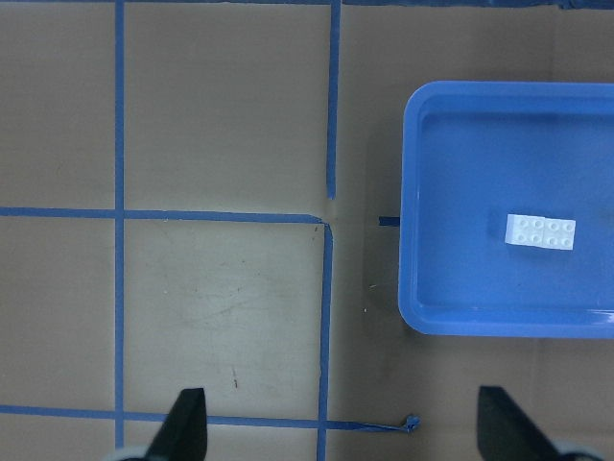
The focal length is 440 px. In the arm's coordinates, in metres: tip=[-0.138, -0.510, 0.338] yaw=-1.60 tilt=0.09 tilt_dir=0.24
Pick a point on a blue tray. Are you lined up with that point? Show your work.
Blue tray: at (493, 149)
Spot straight below the gripper: (330, 274)
Gap right in the image ≈ 0.182 m
Gap up in the image ≈ 0.136 m
Image right, in the arm's axes = (cos(yaw), sin(yaw)) = (cos(-1.60), sin(-1.60)) = (-0.029, -1.000)
Image up, in the arm's axes = (-sin(yaw), cos(yaw)) = (1.000, -0.029)
Move = gap right × image right + gap up × image up = 0.182 × (-0.029, -1.000) + 0.136 × (1.000, -0.029) = (0.131, -0.186) m
New position = tip + move = (-0.138, -0.510) + (0.131, -0.186) = (-0.007, -0.696) m
Length of the move = √(0.131² + (-0.186)²) = 0.228 m
Lined up (within 0.02 m)? 0.228 ≥ 0.02, so no
